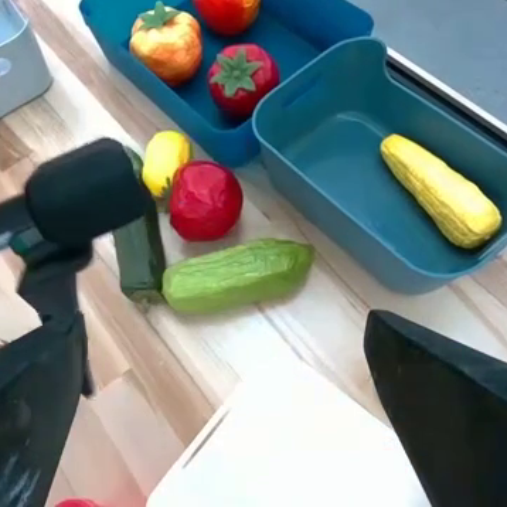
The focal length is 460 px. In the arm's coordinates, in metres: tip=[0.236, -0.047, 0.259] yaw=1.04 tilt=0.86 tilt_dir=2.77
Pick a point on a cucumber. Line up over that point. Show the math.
Cucumber: pixel (249, 274)
Spot straight below the gripper: (266, 446)
Error right in the picture ≈ -0.002 m
Error up in the picture ≈ 0.120 m
Picture right, in the arm's axes = (cos(yaw), sin(yaw)) = (cos(1.04), sin(1.04)) = (0.506, 0.862)
Picture up, in the arm's axes = (-sin(yaw), cos(yaw)) = (-0.862, 0.506)
Move = error right × picture right + error up × picture up = -0.002 × (0.506, 0.862) + 0.120 × (-0.862, 0.506) = (-0.104, 0.059) m
Target = tip + move = (0.236, -0.047) + (-0.104, 0.059) = (0.132, 0.012) m
Distance to move = √((-0.104)² + 0.059²) = 0.120 m
Lined up before the move (within 0.02 m)? 0.120 ≥ 0.02, so no
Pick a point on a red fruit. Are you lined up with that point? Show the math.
Red fruit: pixel (204, 200)
Spot straight below the gripper: (266, 446)
Error right in the picture ≈ -0.033 m
Error up in the picture ≈ 0.179 m
Picture right, in the arm's axes = (cos(yaw), sin(yaw)) = (cos(1.04), sin(1.04)) = (0.506, 0.862)
Picture up, in the arm's axes = (-sin(yaw), cos(yaw)) = (-0.862, 0.506)
Move = error right × picture right + error up × picture up = -0.033 × (0.506, 0.862) + 0.179 × (-0.862, 0.506) = (-0.171, 0.062) m
Target = tip + move = (0.236, -0.047) + (-0.171, 0.062) = (0.065, 0.015) m
Distance to move = √((-0.171)² + 0.062²) = 0.182 m
Lined up (within 0.02 m)? 0.182 ≥ 0.02, so no
